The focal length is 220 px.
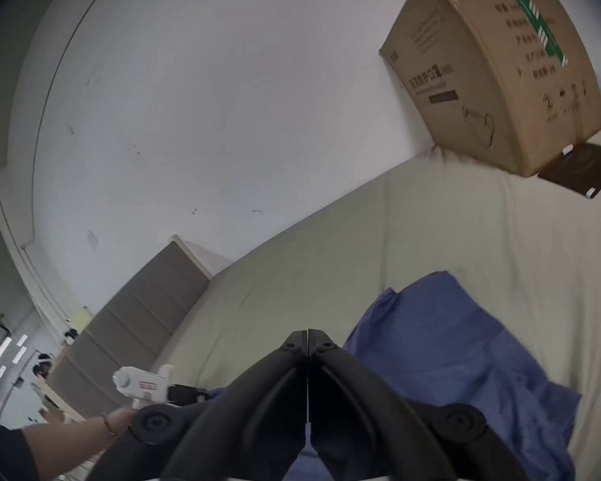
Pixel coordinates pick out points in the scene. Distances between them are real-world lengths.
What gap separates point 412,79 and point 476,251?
28.10 inches

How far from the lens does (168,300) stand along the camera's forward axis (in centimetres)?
102.2

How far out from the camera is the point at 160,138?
3.264 feet

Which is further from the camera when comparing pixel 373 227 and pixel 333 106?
pixel 333 106

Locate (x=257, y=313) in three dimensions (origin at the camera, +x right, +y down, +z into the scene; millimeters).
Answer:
(-118, 201, 576)

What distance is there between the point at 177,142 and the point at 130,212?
0.71 metres

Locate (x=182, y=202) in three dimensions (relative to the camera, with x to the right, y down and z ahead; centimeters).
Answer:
(-70.5, -22.4, 117.1)

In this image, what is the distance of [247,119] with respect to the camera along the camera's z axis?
2.977ft

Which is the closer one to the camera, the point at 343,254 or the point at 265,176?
the point at 343,254

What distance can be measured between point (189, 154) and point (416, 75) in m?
1.11

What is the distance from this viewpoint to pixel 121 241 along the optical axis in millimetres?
1431

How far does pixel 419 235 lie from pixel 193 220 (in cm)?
120.9

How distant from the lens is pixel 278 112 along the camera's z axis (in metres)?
0.88

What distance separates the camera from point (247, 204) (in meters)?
1.12

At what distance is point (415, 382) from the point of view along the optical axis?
0.19 metres

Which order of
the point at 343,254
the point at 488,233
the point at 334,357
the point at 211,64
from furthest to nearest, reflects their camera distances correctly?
the point at 211,64
the point at 343,254
the point at 488,233
the point at 334,357

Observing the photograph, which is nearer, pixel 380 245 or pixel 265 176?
pixel 380 245

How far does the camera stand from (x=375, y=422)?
4.5 centimetres

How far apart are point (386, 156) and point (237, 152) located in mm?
705

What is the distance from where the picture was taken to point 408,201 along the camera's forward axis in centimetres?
56.4

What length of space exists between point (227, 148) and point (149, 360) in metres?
1.10

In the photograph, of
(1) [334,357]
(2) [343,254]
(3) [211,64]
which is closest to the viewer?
(1) [334,357]

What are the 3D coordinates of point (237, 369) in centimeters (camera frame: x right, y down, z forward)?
(-13.9, 28.4, 41.6)
